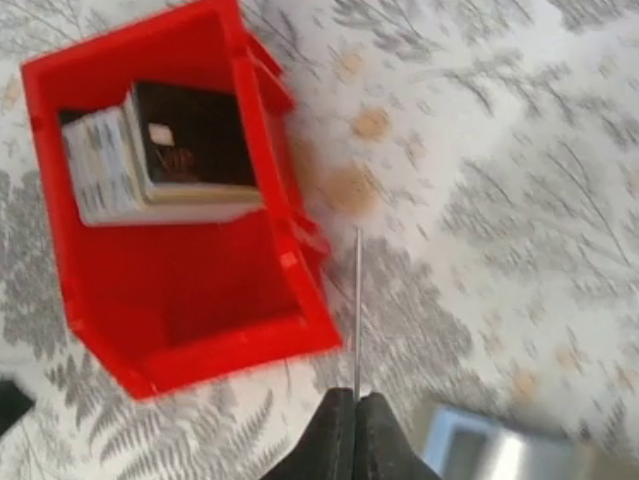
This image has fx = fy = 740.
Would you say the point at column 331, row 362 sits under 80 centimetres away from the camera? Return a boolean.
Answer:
true
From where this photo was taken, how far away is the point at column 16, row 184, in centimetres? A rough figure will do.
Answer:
about 48 centimetres
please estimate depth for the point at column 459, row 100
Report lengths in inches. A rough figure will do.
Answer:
about 16 inches
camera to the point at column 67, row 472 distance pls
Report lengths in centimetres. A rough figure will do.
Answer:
about 44 centimetres
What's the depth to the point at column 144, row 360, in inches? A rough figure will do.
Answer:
about 15 inches
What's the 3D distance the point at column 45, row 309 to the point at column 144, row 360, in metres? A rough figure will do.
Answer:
about 0.11 metres
